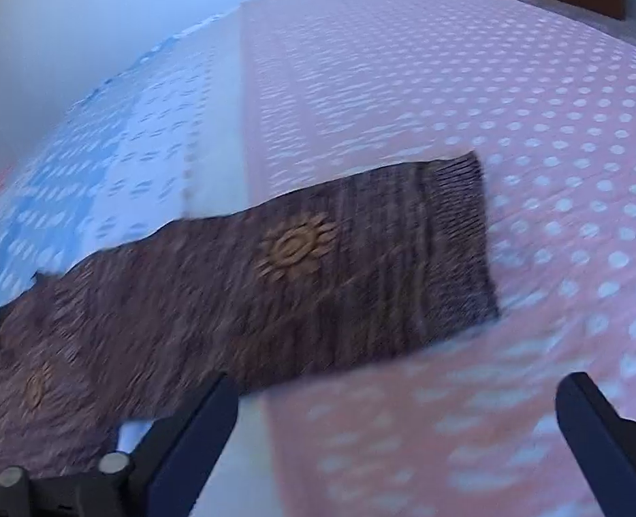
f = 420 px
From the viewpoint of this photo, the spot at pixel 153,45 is 1.84 m away.
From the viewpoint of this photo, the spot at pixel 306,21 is 0.63 m away.
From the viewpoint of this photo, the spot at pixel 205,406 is 0.09 m away.
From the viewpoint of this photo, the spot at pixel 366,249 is 0.23 m away.
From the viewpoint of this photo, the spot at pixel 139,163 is 0.48 m away.
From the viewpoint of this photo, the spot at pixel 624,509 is 0.05 m away.
